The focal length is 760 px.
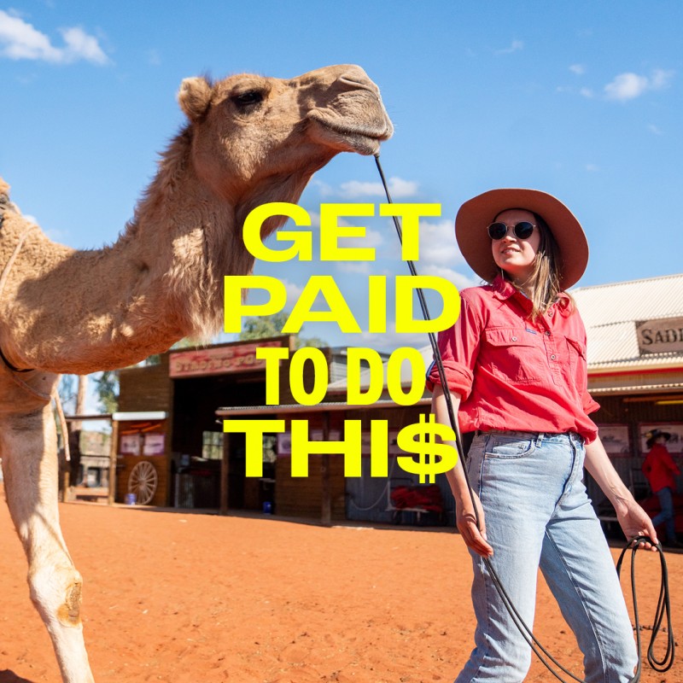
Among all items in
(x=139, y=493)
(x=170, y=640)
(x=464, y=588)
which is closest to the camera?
(x=170, y=640)

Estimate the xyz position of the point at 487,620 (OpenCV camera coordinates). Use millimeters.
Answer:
(486, 924, 2535)

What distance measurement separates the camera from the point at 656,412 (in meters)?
15.7

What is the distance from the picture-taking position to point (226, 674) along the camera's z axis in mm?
5277

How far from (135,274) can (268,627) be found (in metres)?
4.77

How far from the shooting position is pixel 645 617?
7410mm

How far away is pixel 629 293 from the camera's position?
2170 centimetres

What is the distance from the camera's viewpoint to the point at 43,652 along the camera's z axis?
5.62 m

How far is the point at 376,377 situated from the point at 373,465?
22.6 inches

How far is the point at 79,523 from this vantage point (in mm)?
17500

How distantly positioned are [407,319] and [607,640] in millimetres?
1329

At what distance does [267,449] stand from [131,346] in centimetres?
3186

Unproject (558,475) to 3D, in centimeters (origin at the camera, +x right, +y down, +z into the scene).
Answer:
(75, 47, 265)

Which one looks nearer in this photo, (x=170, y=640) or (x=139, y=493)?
(x=170, y=640)

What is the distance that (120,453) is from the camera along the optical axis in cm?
2712

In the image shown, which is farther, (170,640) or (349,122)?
(170,640)

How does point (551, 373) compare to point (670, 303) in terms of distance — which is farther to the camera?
point (670, 303)

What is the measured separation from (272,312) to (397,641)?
168 inches

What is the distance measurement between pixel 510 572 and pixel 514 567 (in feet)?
0.07

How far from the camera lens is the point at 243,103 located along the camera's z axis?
3.02 meters

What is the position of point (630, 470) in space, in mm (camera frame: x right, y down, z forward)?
(5921, 2650, 15664)

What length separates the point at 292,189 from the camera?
2.94 m

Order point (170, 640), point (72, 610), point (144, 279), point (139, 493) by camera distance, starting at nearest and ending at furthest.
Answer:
point (144, 279)
point (72, 610)
point (170, 640)
point (139, 493)
